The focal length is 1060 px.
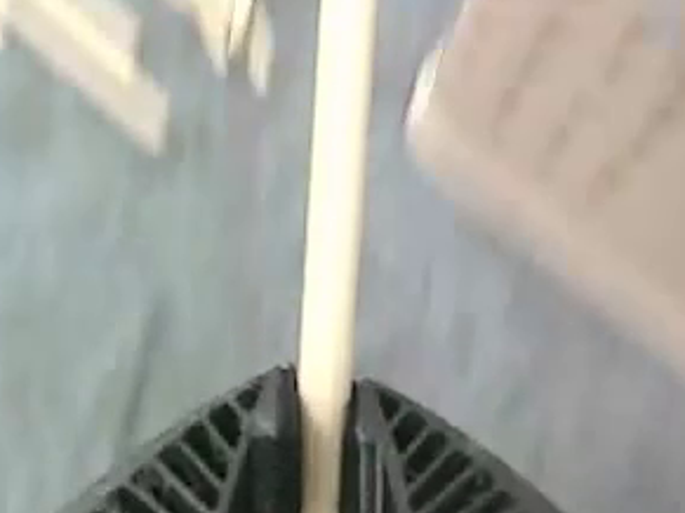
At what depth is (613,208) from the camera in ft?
0.911

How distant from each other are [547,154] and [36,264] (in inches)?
5.39

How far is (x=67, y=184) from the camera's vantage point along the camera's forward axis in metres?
0.289

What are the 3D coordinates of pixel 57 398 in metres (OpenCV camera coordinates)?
(-0.070, 0.035, 0.268)

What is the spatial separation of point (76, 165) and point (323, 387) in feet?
0.598

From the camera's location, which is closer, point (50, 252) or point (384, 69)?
point (50, 252)

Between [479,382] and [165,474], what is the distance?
0.604ft

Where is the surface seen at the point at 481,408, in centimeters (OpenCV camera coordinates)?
(3.7, 4.1, 28.4)

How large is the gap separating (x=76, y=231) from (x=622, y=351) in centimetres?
15.3

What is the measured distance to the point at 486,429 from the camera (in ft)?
0.925

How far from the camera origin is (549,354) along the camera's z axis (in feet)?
0.959

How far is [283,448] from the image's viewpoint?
0.399 ft

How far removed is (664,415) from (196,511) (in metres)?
0.212

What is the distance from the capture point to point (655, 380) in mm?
294

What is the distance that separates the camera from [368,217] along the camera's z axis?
29.9 centimetres

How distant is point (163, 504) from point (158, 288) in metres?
0.177

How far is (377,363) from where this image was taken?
284 millimetres

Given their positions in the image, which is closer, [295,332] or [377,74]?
[295,332]

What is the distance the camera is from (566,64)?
247 mm

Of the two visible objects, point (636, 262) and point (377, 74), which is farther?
point (377, 74)

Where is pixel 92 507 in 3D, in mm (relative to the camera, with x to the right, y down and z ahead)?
(-24, 24, 106)
